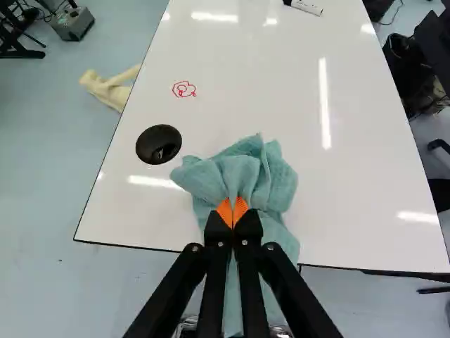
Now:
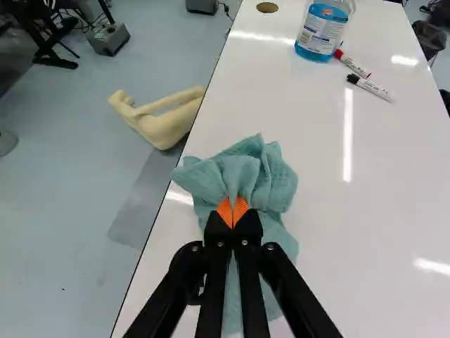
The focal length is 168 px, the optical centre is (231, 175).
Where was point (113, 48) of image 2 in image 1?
[79, 32]
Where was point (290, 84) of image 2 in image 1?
[233, 11]
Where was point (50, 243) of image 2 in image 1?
[40, 221]
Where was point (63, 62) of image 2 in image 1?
[30, 52]
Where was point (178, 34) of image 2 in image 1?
[144, 12]
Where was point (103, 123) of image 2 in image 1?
[77, 105]
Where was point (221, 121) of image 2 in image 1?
[174, 42]
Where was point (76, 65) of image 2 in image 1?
[43, 54]
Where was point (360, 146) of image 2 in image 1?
[292, 49]
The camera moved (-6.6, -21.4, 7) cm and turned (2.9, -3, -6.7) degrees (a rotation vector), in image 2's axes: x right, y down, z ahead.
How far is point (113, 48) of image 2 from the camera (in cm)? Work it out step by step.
Match in image 1: (79, 32)
Lens distortion: too large to triangulate
Depth by eye ≈ 165.8 cm
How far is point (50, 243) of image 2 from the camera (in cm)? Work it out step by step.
Match in image 1: (40, 221)
Lens distortion: too large to triangulate
Depth by eye ≈ 98.4 cm
